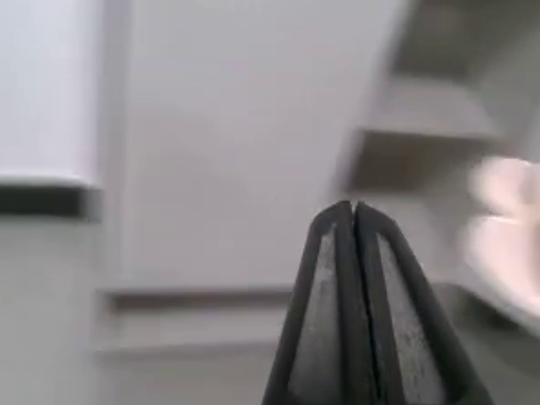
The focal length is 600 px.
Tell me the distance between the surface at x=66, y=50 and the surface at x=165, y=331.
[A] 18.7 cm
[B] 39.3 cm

B

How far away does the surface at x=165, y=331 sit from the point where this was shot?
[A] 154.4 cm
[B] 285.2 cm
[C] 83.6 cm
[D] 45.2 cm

C

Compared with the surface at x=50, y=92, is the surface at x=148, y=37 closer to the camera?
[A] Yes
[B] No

A

